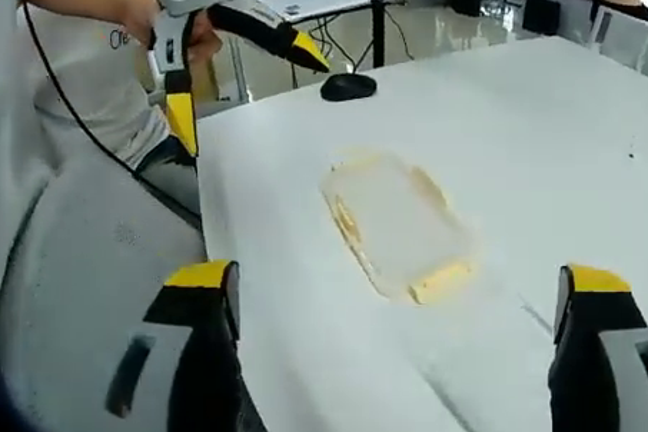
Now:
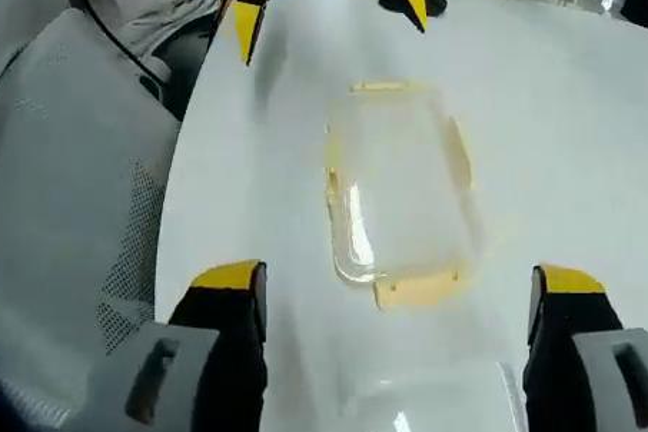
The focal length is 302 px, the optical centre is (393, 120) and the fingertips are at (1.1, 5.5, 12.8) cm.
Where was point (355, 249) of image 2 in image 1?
[382, 271]
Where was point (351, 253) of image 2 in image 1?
[380, 274]
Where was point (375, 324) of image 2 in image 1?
[416, 315]
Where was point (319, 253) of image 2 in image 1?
[357, 280]
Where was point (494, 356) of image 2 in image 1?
[516, 306]
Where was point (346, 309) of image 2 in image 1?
[390, 311]
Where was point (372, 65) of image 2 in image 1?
[338, 148]
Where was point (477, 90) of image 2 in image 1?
[424, 142]
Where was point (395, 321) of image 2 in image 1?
[431, 309]
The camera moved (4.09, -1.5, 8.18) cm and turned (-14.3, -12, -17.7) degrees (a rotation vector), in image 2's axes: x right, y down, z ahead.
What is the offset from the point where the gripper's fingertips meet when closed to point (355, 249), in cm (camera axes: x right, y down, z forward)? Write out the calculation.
Same point in image 1: (382, 271)
Lens distortion: too large to triangulate
Estimated depth: about 19.2 cm
Right of the camera: about -2.6 cm
Down from the camera: about 8.8 cm
Offset = (right, down, depth) - fingertips = (-2.6, 8.8, 19.2) - (1.1, 5.5, 12.8) = (-3.7, 3.3, 6.4) cm
If I closed now, would that point be between the fingertips? no
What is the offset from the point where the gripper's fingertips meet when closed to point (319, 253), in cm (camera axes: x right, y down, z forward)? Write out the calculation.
Same point in image 1: (357, 280)
Lens distortion: large, but it mostly cancels out here
Without the rotation = (357, 280) rotated by (14.3, 12, 17.7) degrees = (389, 185)
Shift in x = 389 - 319 = 70 px
Pixels from centre = 389 - 393 = -4 px
Depth = (focal length * move right - pixels from centre * move ahead) / shift = (302 * 4.09 - (-4) * 8.18) / 70 = (1235.18 - (-32.72)) / 70 = 1267.9 / 70 = 18.1 cm
Right of the camera: about -4.9 cm
Down from the camera: about 8.8 cm
Offset = (right, down, depth) - fingertips = (-4.9, 8.8, 18.1) - (1.1, 5.5, 12.8) = (-6.0, 3.3, 5.3) cm
If I closed now, would that point be between the fingertips? no
